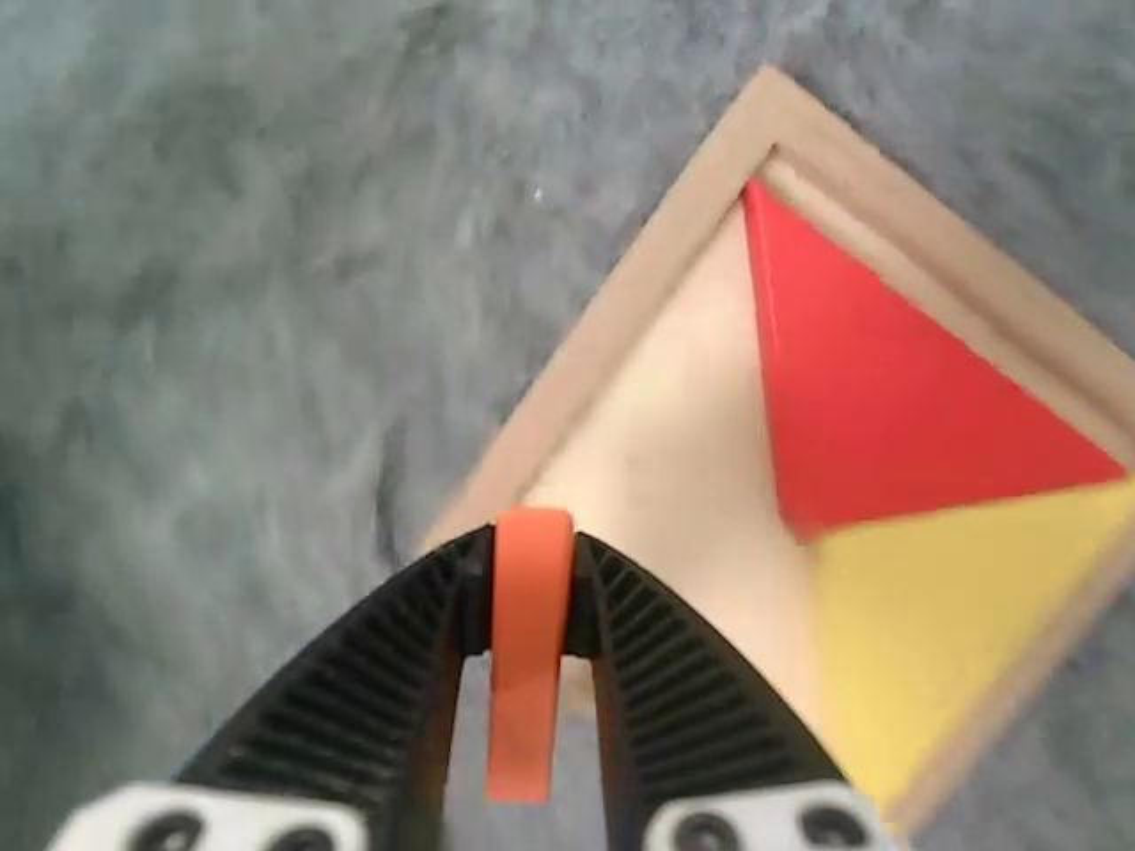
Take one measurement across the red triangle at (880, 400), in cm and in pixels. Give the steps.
True size ≈ 4.7 cm
Opposite edges: (789, 518), (939, 325)
Apparent size = √((939 − 789)² + (518 − 325)²) = 244 px
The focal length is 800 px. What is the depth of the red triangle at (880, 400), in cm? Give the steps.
Depth = focal length × true size ÷ apparent size = 800 × 4.7 ÷ 244 = 15.4 cm
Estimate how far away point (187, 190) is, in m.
0.159
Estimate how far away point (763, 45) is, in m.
0.155
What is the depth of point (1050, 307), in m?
0.154
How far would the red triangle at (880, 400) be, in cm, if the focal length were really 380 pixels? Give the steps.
Depth = focal length × true size ÷ apparent size = 380 × 4.7 ÷ 244 = 7.3 cm
